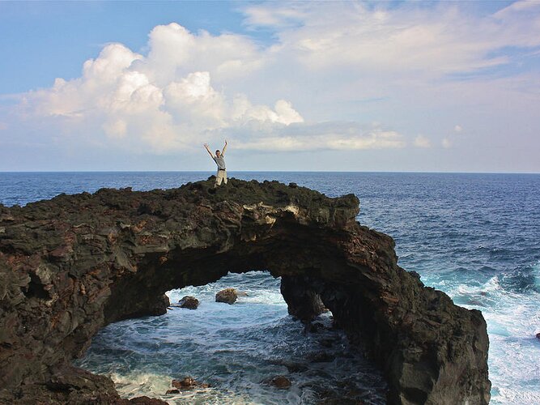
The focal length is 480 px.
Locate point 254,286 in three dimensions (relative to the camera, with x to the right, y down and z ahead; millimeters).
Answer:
(-1159, 6324, 36125)

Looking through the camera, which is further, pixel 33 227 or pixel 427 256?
pixel 427 256

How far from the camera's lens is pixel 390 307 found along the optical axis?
59.9 ft

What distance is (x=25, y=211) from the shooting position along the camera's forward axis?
15.9m

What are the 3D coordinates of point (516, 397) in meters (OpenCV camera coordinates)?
(9.96, 7.85, 19.30)

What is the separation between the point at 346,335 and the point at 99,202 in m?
13.5

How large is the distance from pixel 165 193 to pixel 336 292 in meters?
9.70

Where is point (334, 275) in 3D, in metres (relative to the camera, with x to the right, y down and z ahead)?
(2.72, 3.07, 20.08)

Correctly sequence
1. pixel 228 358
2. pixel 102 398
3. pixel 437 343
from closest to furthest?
pixel 102 398 < pixel 437 343 < pixel 228 358

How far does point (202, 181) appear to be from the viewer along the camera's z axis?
64.8ft

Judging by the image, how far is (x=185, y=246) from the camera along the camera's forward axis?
1674 centimetres

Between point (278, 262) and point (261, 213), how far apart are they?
3.63 m

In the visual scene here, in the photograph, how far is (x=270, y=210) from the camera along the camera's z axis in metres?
17.9

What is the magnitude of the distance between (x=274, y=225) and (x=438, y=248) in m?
33.5

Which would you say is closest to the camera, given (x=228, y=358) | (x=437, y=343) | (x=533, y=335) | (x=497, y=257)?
(x=437, y=343)

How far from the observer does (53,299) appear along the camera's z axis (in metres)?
13.8

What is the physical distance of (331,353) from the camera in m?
22.2

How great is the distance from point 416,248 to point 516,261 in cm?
900

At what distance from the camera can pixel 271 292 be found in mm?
34624

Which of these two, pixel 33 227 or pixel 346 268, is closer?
pixel 33 227

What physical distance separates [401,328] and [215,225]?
26.0 feet

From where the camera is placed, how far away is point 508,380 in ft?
68.0

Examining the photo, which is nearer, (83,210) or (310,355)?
(83,210)
